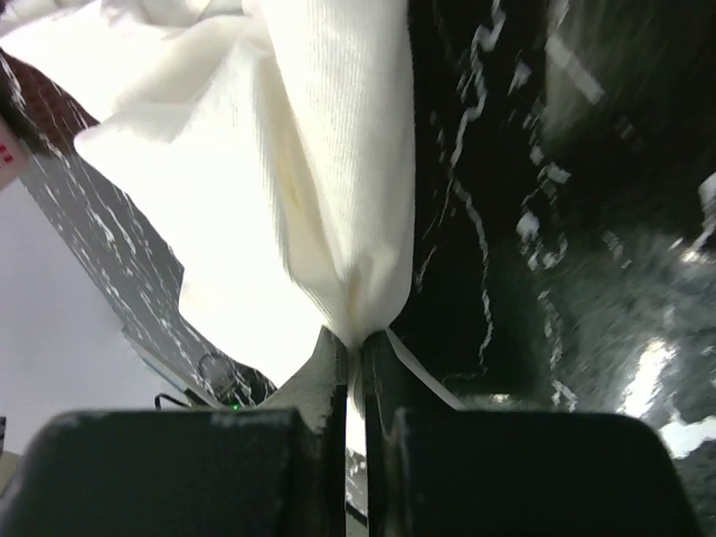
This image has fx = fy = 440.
Question: Give me the depth of the surface at (585,355). Reply in plain English.
Answer: Looks like 144 mm.

Question: 89 mm — is the surface at (570,347) closer than that to the camera? Answer yes or no.
Answer: no

Question: the surface at (429,433) further from lens than the surface at (417,145)
Answer yes or no.
Answer: no

Question: Along the viewing direction, how far away is the surface at (188,59)? Reply in plain English.
Answer: Roughly 169 mm from the viewpoint.

Question: Checking: how far is the surface at (519,219) from my camera right now? Reply in plain English.
Answer: It's about 129 mm away.

Question: Check whether the distance from the camera to the surface at (685,336) exceeds 200 mm. Answer yes or no.
Answer: no

Question: Kindly provide the distance between the surface at (585,355) and the surface at (188,59). Reply in plain English.
Answer: roughly 181 mm

Question: Checking: how far is the surface at (570,347) from the surface at (685,336)? Reply in plain English.
Answer: Best guess: 34 mm.

